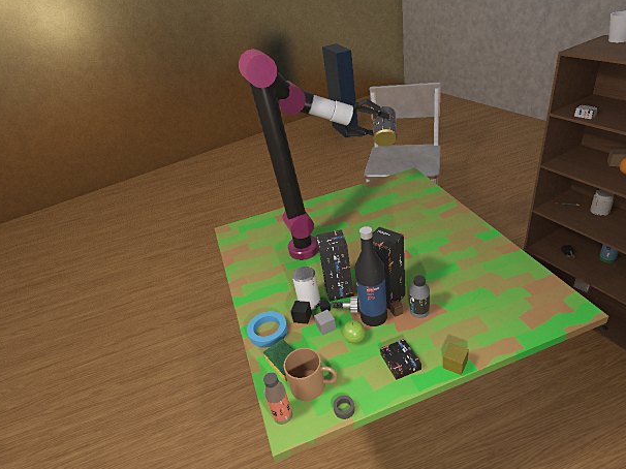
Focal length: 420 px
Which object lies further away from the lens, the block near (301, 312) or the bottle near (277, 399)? block
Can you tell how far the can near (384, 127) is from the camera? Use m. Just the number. 1.30
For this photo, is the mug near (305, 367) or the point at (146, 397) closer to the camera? mug near (305, 367)
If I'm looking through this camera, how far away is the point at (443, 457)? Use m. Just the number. 1.58
